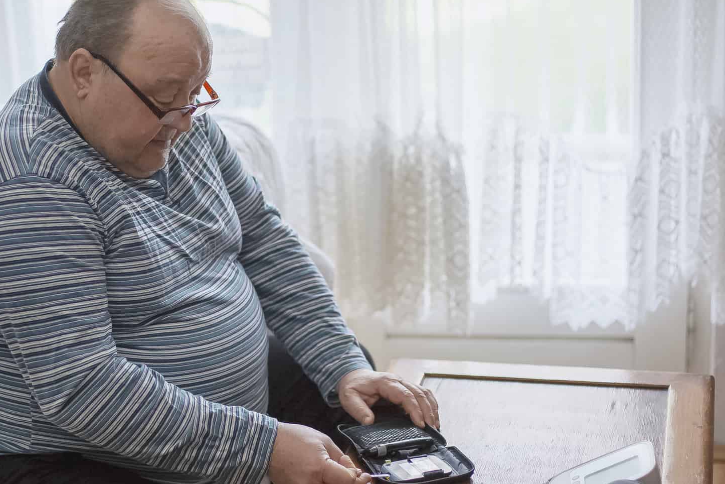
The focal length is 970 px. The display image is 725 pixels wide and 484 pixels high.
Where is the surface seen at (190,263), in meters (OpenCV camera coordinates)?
(-0.23, 0.03, 1.27)

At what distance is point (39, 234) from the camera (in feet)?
3.54

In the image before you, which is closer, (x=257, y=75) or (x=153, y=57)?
(x=153, y=57)

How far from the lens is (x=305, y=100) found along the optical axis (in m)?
1.97

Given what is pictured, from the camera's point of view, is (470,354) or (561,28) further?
(470,354)

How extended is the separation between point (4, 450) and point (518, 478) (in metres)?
0.62

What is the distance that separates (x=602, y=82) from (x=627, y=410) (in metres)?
0.83

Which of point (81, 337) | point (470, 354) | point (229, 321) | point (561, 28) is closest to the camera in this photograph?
point (81, 337)

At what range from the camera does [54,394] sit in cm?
108

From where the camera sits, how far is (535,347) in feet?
7.16

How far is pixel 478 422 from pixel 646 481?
0.99ft

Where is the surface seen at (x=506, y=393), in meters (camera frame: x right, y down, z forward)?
(0.20, 0.21, 1.36)

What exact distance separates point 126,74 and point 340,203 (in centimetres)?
90

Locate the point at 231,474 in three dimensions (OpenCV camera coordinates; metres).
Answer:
(-0.15, 0.27, 1.13)

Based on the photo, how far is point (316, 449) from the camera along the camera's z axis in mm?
1102

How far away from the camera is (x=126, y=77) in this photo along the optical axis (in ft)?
3.75

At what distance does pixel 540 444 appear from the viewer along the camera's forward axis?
119cm

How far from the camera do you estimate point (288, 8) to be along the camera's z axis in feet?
6.42

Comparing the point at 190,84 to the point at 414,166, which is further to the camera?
the point at 414,166

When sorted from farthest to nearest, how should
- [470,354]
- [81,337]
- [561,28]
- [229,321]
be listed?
[470,354] > [561,28] > [229,321] > [81,337]

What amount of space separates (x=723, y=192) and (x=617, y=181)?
0.20 m

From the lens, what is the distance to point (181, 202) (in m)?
1.31

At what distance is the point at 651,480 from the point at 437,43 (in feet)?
3.59
